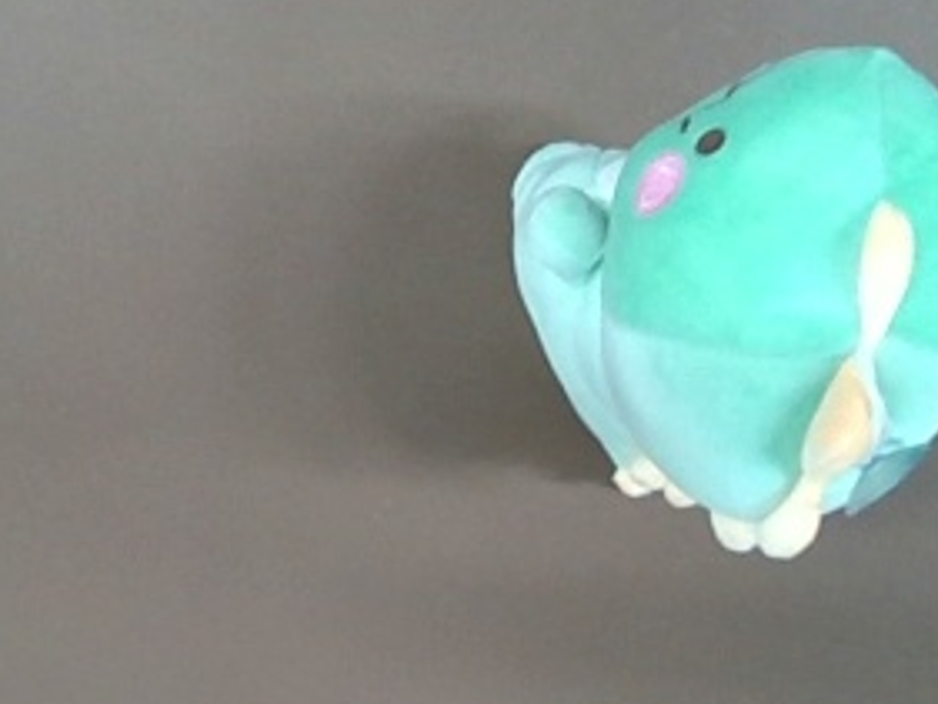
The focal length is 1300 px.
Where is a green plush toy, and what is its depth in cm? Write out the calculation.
Position in the image: (766, 285)
Edge pixels: (708, 98), (860, 508)
Span in the image = sqrt((860 - 708)**2 + (508 - 98)**2) = 437 px
Physical span ~ 11.2 cm
Distance from the camera = focal length * physical span / span in the image = 1300 * 11.2 / 437 = 33.3 cm
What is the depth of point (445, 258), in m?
0.486
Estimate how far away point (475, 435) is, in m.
0.503
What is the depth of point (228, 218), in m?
0.484
